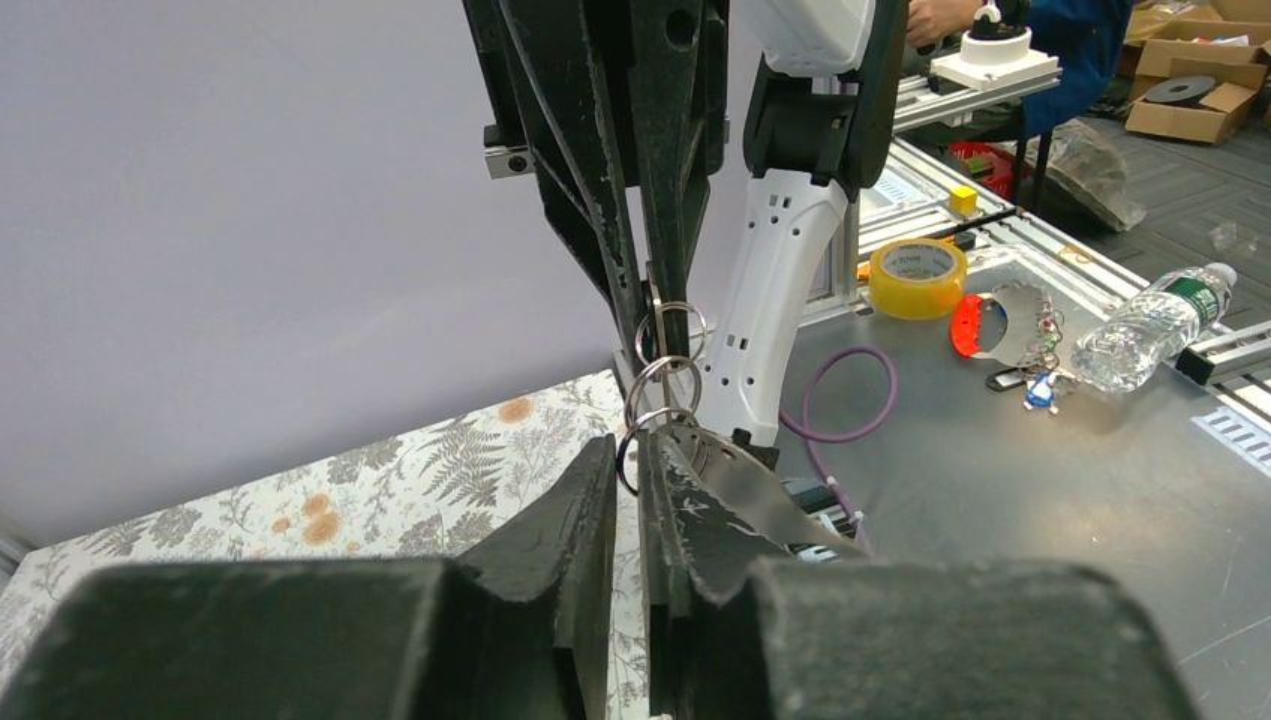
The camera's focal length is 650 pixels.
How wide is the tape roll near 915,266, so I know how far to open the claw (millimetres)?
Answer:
100 mm
